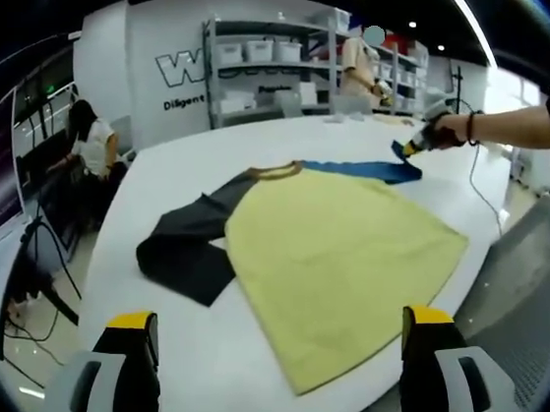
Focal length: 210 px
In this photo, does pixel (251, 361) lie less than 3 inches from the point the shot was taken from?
No
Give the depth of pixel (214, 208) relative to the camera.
I'd say 14.7 inches.
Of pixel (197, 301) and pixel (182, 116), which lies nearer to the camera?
Pixel (197, 301) sits closer.
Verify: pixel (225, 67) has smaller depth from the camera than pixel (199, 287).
No
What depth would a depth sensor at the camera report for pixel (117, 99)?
Pixel (117, 99) sits about 61.9 inches away.
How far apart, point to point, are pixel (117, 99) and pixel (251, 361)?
My estimate is 101.3 inches.
